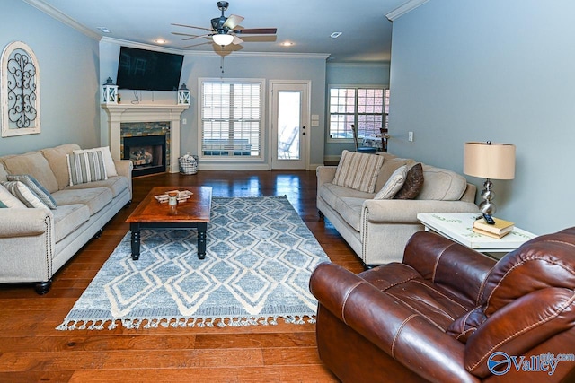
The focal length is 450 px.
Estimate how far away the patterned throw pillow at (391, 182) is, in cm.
394.1
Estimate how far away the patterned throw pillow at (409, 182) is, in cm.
398.8
